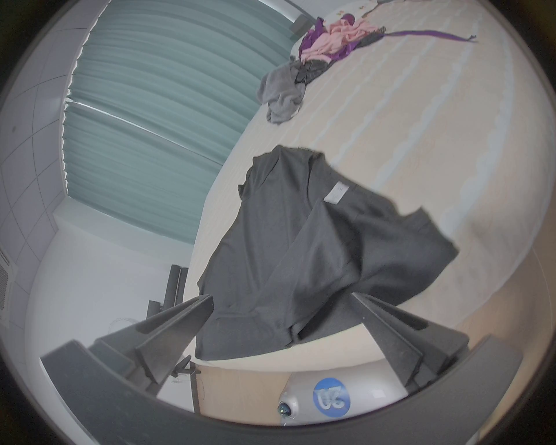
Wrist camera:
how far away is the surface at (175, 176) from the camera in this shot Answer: Around 1.637 meters.
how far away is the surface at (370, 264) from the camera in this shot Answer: Around 0.103 meters.
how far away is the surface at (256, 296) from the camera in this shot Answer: Around 0.205 meters.
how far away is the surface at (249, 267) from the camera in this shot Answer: Around 0.254 meters.
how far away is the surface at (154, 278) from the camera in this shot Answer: Around 1.752 meters.
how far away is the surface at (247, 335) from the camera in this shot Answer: Around 0.195 meters.
